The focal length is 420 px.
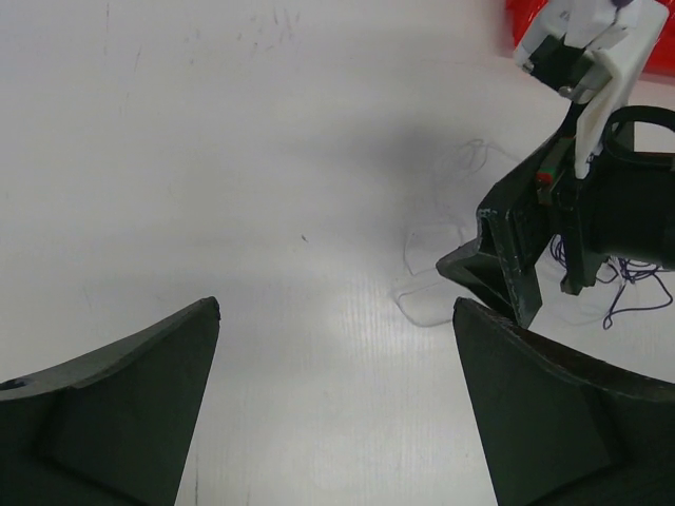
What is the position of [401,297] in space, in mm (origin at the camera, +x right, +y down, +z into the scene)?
(53, 33, 363)

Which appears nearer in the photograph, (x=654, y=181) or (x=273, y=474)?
(x=654, y=181)

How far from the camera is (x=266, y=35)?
14.52 inches

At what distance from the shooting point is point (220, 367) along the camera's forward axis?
0.340m

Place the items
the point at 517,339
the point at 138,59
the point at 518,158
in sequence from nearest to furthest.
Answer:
1. the point at 517,339
2. the point at 138,59
3. the point at 518,158

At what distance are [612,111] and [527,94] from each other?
9.33 inches

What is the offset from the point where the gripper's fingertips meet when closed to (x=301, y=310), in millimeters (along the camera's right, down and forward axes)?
(-31, 26, 202)

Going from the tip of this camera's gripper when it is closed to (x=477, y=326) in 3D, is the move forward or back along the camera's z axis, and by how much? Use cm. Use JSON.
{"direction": "back", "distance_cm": 2.4}

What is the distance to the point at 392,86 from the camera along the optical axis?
14.90 inches

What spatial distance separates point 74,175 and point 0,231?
0.072 m

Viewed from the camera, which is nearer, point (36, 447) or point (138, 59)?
point (36, 447)

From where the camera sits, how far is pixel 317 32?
0.374m

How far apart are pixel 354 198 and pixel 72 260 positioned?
0.240 meters

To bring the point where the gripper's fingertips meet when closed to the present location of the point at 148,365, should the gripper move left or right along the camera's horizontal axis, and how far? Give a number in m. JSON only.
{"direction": "left", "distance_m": 0.042}

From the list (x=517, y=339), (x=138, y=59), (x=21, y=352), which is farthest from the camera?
(x=138, y=59)

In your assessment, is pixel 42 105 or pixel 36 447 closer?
pixel 36 447

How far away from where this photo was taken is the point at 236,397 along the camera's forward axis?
34.0cm

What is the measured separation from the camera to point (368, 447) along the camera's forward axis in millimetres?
349

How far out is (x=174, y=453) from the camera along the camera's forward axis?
0.109 m

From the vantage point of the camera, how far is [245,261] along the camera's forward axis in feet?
1.148

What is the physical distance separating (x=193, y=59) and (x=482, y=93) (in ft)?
0.870

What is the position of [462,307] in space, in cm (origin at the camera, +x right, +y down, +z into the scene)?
(4.2, 1.6, 14.3)

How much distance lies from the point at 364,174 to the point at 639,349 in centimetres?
30.7

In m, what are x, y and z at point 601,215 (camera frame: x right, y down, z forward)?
(0.131, -0.022, 0.205)

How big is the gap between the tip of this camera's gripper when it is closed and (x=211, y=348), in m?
0.045

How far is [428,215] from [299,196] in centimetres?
11.7

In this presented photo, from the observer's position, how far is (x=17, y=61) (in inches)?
13.48
